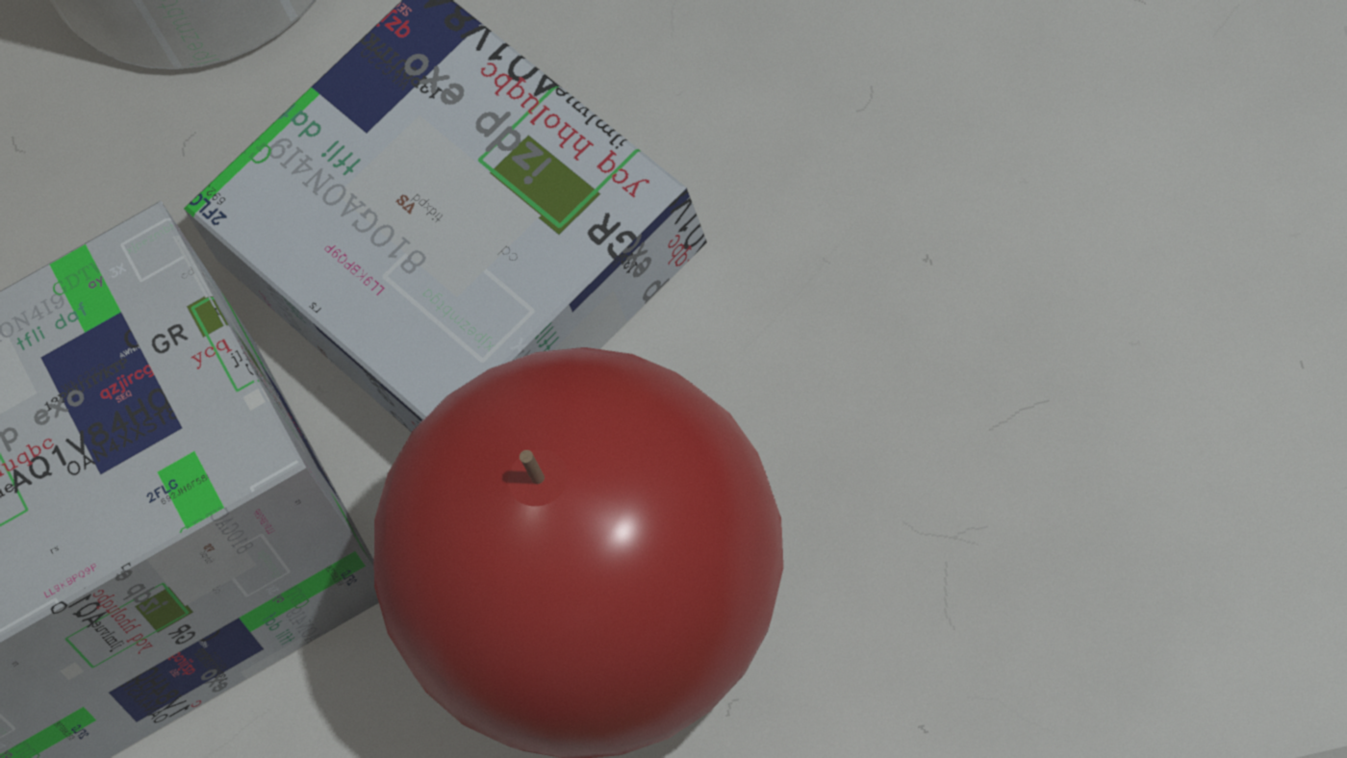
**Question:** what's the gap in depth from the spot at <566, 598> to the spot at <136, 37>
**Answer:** 5.2in

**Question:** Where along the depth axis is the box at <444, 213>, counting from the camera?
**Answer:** 29.2in

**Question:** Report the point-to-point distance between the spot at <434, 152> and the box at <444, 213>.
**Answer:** 0.6in

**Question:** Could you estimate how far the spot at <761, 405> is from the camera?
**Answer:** 29.1in

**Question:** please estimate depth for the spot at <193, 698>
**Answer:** 28.7in

